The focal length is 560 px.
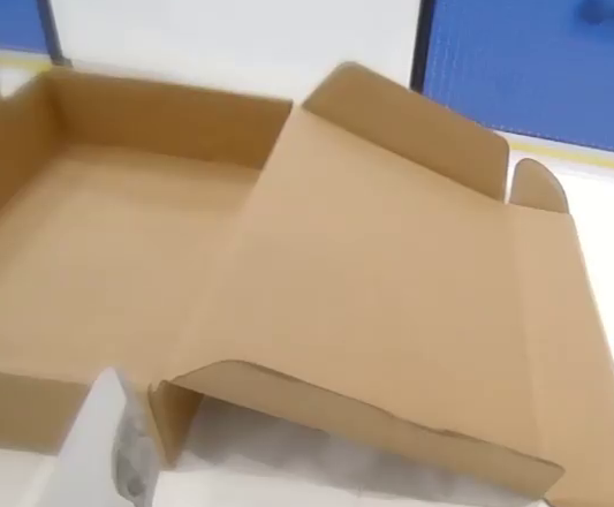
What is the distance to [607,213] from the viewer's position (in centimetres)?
51.3

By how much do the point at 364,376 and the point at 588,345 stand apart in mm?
185

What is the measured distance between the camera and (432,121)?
0.494 m

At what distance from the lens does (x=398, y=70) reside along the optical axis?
234.1 centimetres

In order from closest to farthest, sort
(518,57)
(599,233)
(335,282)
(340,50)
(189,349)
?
(189,349) < (335,282) < (599,233) < (518,57) < (340,50)

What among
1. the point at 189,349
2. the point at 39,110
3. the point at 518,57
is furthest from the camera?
the point at 518,57

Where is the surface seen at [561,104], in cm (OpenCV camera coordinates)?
(104.0, -63.0, 223.9)

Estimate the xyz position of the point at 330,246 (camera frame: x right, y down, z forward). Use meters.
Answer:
(0.014, -0.004, 0.369)

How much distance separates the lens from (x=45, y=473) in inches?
11.82

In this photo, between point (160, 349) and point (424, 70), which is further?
point (424, 70)

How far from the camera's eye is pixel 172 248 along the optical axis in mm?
448

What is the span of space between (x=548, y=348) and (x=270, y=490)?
0.681 ft

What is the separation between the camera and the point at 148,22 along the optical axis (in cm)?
248.0

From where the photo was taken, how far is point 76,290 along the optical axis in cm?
40.9

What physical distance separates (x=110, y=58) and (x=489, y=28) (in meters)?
1.552

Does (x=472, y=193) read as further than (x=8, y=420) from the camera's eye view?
Yes

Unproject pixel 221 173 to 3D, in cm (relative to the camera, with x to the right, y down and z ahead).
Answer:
(-7.5, -6.9, 53.7)

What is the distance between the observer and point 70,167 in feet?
1.750

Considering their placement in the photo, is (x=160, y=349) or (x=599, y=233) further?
(x=599, y=233)

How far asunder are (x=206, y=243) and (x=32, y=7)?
252.9 centimetres

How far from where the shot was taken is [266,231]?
360 millimetres

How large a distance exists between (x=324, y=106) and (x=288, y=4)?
198.6cm

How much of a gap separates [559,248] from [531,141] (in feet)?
6.874
